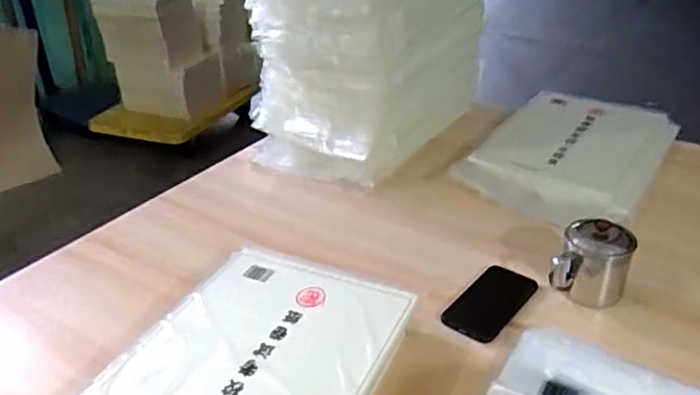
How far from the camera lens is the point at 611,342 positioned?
0.804 metres

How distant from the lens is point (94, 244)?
103.8cm

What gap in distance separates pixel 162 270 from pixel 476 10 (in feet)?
2.632

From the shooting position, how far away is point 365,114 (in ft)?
3.569

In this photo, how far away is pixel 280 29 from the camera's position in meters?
1.103

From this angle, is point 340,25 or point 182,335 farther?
point 340,25

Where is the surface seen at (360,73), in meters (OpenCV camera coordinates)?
(0.018, -0.206, 1.036)

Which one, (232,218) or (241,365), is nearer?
(241,365)

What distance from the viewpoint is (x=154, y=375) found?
667 mm

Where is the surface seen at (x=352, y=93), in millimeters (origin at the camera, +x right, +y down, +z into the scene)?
(5, -179, 1079)

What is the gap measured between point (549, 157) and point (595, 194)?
0.120 metres

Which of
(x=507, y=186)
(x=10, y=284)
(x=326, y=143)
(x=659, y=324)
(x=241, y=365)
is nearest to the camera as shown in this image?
(x=241, y=365)

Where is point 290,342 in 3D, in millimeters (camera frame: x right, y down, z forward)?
(-69, 166, 712)

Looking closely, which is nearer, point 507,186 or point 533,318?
point 533,318

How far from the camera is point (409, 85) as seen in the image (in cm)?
114.2

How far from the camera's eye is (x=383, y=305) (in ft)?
2.433

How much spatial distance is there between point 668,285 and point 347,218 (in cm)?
49.5

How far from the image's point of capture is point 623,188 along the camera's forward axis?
104.7 cm

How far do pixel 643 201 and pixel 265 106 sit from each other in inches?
27.69

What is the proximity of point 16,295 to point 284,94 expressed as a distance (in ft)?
1.859

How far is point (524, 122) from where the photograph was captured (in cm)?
121.7

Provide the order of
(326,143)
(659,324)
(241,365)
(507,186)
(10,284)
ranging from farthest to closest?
1. (326,143)
2. (507,186)
3. (10,284)
4. (659,324)
5. (241,365)

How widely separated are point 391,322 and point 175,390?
247 mm
